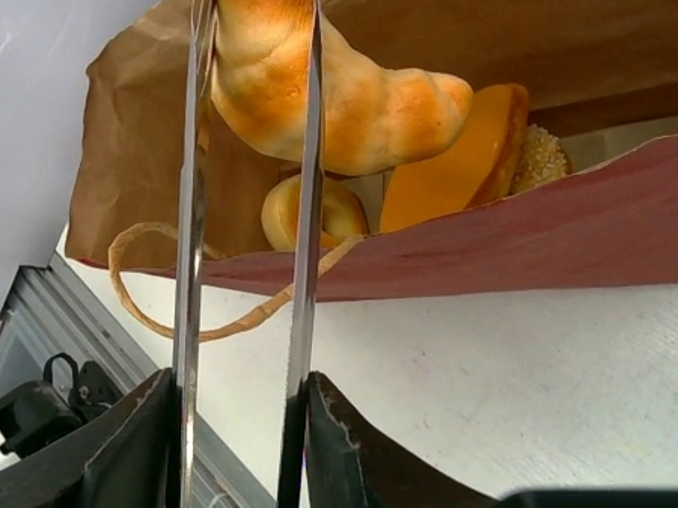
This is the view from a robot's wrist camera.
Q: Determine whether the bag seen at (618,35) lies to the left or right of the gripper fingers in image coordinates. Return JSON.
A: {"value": "right"}
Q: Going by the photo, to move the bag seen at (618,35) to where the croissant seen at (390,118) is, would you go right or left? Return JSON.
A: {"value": "left"}
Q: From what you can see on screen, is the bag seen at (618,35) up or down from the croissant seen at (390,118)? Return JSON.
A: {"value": "up"}
